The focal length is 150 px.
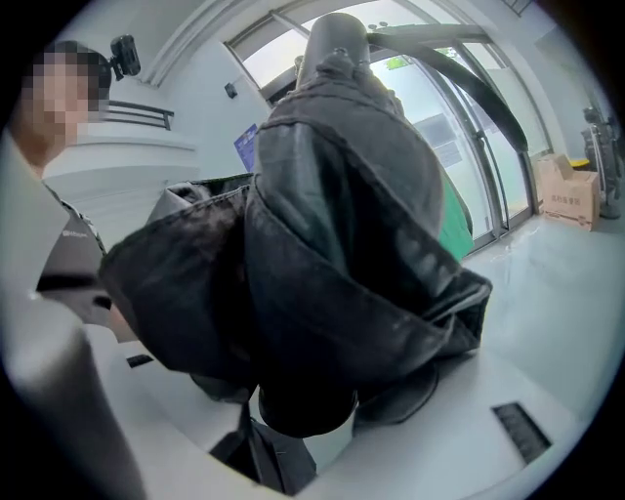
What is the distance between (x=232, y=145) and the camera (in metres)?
1.235

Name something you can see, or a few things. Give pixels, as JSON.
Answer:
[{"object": "umbrella", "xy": [332, 225]}]

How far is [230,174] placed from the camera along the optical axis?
135.2 centimetres

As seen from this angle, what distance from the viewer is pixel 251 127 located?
3.646ft
